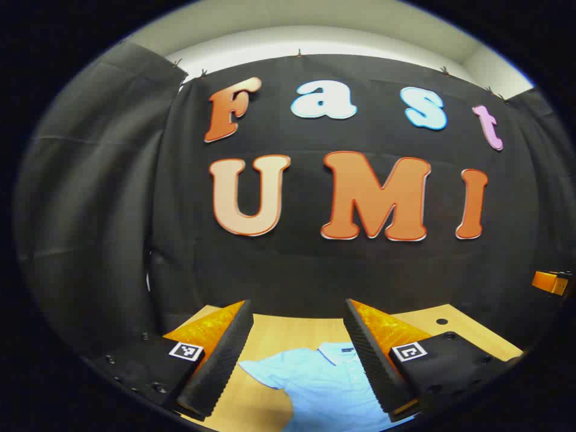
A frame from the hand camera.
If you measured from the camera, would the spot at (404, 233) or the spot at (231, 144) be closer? spot at (404, 233)
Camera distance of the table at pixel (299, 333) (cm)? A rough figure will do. 55
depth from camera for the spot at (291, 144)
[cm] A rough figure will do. 62
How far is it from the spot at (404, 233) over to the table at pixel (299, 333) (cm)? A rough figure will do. 52
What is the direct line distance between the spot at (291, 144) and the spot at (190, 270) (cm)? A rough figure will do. 69
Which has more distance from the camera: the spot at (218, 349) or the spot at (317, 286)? spot at (317, 286)
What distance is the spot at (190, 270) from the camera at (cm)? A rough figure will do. 71
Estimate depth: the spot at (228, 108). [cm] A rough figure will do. 67
